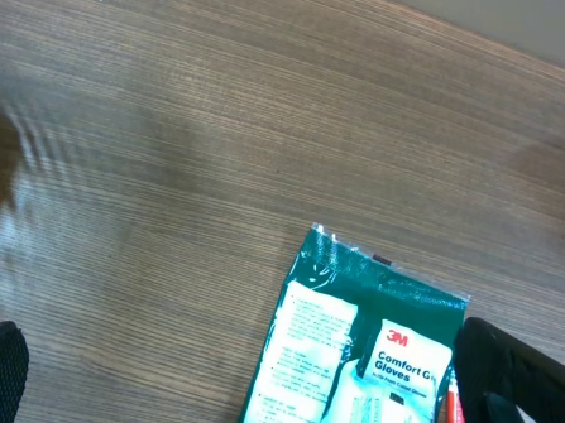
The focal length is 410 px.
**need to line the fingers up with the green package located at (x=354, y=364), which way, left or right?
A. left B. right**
B

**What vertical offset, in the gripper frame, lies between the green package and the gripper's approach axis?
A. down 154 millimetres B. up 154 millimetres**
A

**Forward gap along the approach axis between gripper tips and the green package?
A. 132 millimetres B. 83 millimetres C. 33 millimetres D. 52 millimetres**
A

